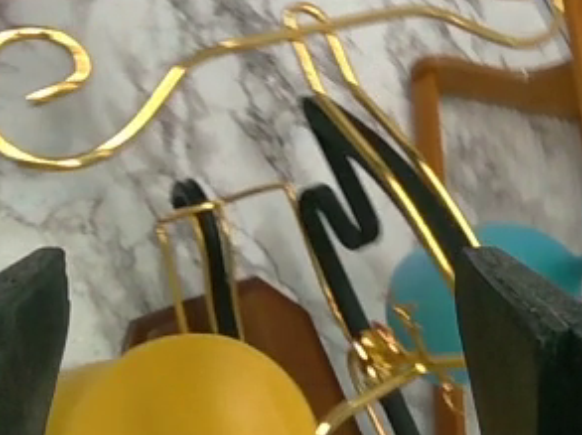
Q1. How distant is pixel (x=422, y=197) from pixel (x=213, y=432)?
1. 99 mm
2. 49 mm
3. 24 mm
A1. 1.

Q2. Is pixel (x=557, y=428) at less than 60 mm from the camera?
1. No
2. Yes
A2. 1.

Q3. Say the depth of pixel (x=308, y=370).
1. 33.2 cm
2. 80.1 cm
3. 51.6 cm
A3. 3.

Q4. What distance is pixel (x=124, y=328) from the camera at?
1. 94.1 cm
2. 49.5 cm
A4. 2.

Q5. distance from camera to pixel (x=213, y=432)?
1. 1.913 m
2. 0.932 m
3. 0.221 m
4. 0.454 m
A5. 3.

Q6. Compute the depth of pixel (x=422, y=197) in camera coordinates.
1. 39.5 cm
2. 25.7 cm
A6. 2.

